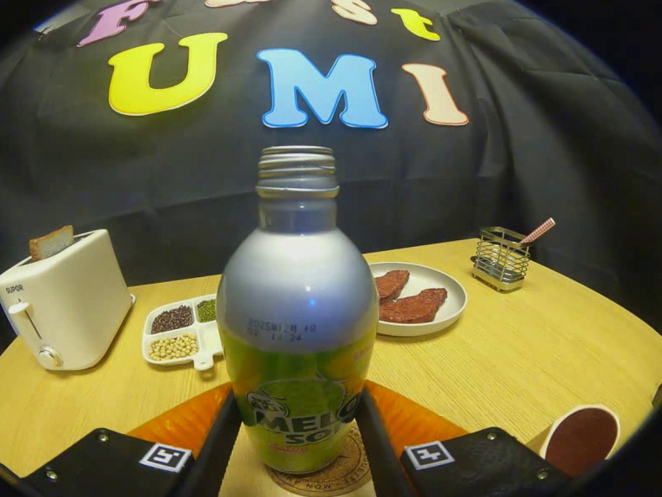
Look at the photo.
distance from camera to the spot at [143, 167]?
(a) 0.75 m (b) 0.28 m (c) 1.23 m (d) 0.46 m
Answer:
(d) 0.46 m
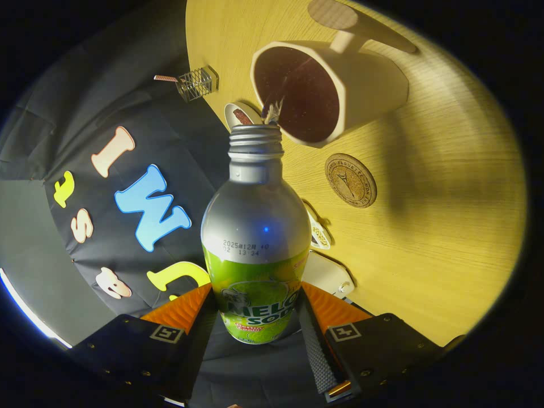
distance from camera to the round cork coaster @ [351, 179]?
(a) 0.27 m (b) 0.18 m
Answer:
(a) 0.27 m
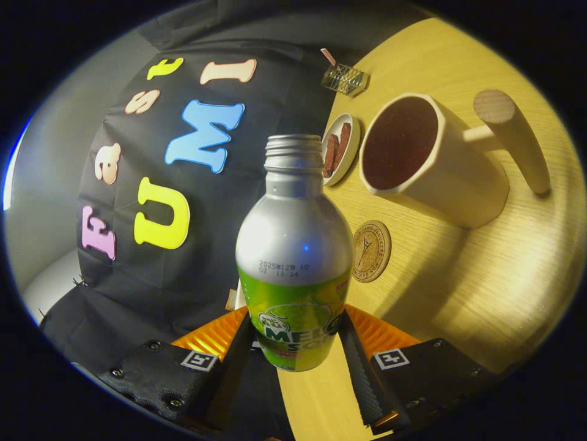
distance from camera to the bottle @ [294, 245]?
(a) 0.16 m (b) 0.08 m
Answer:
(b) 0.08 m
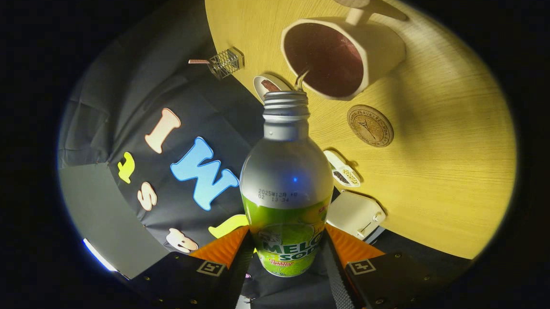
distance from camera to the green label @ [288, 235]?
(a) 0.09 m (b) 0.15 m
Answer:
(a) 0.09 m
